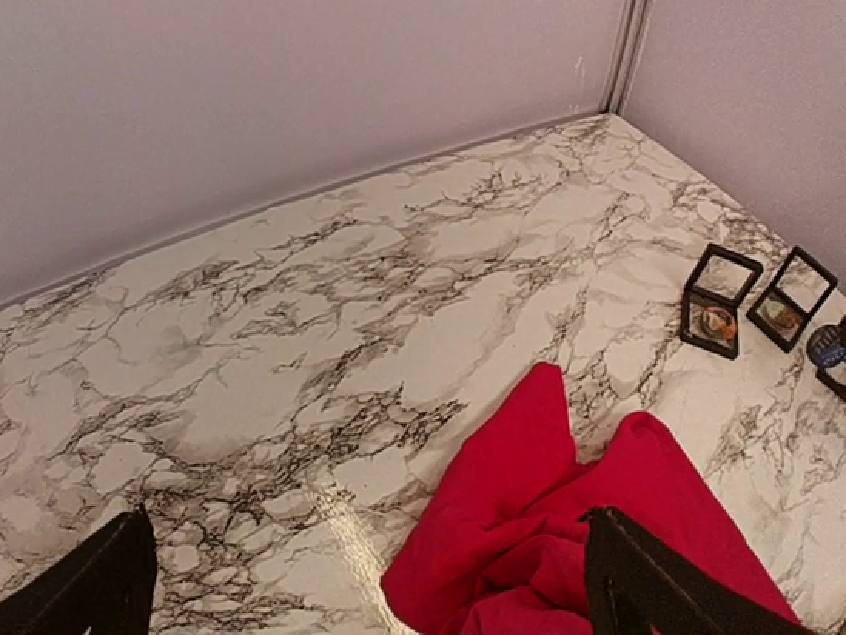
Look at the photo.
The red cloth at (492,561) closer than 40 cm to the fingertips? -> Yep
